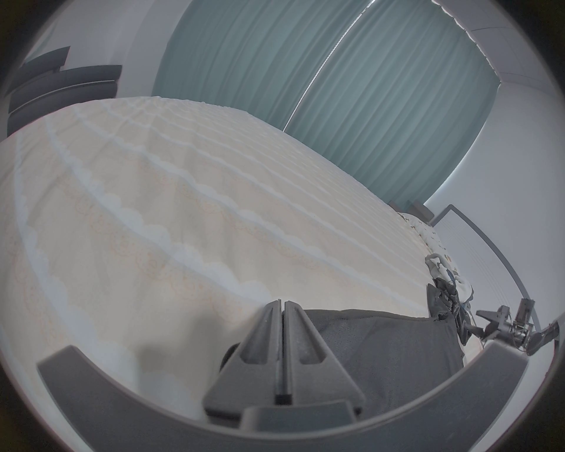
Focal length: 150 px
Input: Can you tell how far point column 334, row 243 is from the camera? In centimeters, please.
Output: 21
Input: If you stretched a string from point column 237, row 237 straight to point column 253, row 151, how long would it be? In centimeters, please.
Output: 26
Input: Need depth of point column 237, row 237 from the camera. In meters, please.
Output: 0.13
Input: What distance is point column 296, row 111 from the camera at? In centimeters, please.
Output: 112
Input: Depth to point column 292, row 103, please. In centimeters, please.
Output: 109
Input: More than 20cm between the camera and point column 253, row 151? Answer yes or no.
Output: yes
